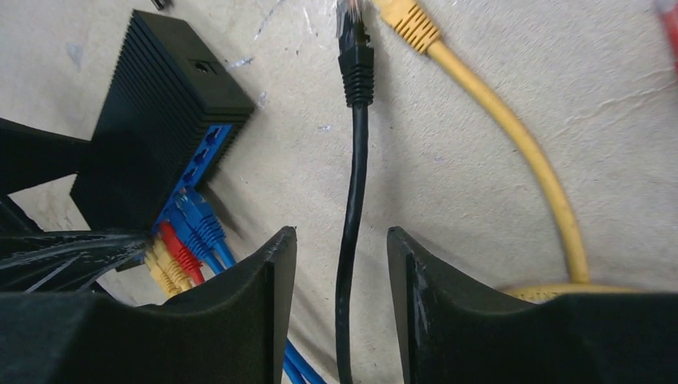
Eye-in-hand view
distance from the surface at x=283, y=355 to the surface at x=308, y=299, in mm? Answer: About 87mm
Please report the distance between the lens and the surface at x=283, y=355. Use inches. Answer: About 4.5in
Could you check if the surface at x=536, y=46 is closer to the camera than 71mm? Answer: No
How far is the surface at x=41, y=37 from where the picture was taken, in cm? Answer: About 23.5cm
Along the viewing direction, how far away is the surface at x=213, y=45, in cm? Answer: About 17.9cm
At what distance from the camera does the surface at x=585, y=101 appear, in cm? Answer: About 12.2cm
